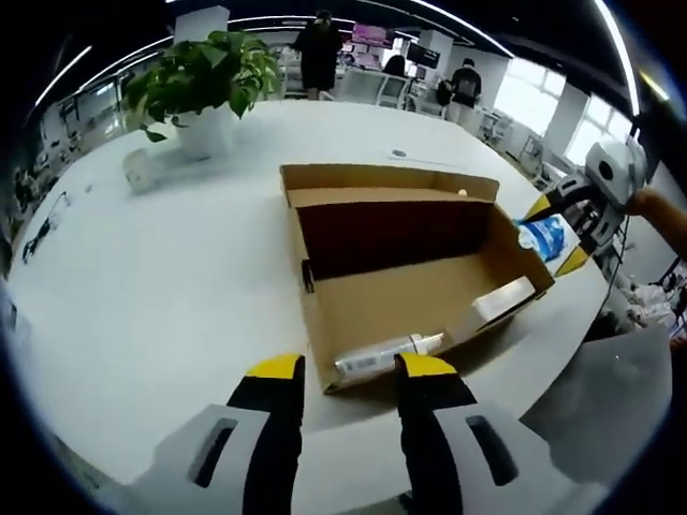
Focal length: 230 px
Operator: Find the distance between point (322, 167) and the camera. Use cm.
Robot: 33.6
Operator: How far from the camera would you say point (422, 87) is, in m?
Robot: 2.504
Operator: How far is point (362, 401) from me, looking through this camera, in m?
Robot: 0.181
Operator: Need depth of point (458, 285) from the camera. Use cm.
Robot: 28.6
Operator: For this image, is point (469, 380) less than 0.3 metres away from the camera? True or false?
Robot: True.
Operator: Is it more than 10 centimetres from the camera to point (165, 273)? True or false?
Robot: True.
